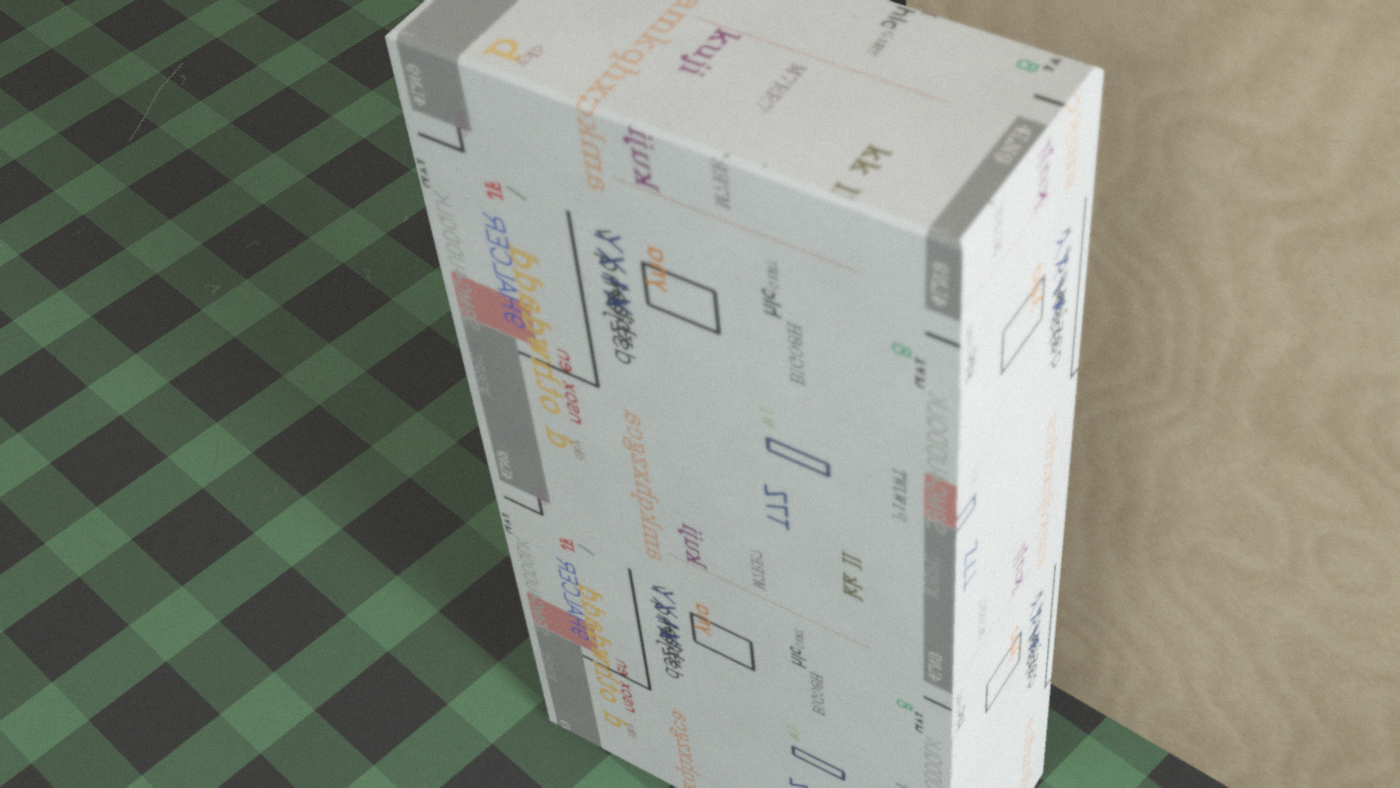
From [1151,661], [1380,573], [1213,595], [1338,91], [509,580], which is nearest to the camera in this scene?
[1338,91]

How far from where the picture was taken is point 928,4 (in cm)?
29.3

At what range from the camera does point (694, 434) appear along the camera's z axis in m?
0.29

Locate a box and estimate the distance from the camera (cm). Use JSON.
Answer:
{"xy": [768, 369], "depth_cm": 27.1}

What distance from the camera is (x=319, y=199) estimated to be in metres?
0.50

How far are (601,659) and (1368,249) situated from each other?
6.08 inches

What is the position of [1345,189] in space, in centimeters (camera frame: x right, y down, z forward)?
(8.3, -2.6, 26.3)

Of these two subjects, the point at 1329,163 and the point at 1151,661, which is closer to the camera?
the point at 1329,163

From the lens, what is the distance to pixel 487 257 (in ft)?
0.95

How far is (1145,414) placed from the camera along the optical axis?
0.32 metres

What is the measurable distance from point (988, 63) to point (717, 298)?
0.151ft

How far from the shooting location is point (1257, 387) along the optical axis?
298mm

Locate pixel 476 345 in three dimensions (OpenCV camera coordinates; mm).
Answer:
(-34, -7, 310)

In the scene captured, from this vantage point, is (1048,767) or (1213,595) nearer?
(1213,595)

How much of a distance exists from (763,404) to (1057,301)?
4.2cm

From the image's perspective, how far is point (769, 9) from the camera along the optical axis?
26.5 centimetres

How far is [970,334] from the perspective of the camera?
24.6 cm

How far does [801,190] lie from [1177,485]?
0.365ft
